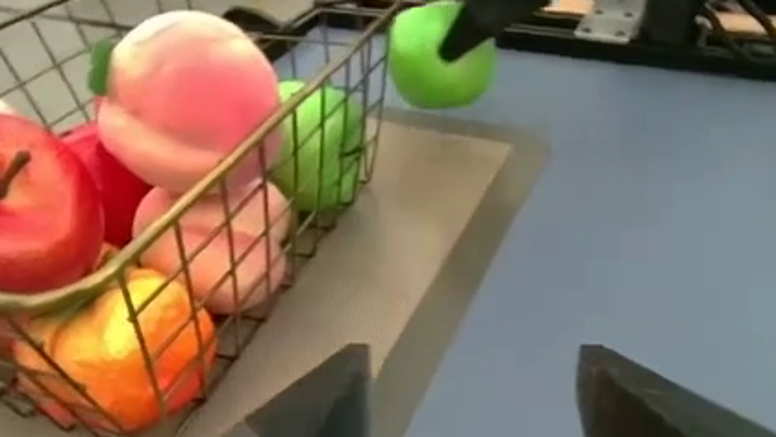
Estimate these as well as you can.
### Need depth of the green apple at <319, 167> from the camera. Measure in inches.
The depth is 13.4 in.

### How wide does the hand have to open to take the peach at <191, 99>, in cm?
7.1 cm

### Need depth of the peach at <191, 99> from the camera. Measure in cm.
About 22.4 cm.

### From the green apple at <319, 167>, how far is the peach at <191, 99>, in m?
About 0.120 m apart.

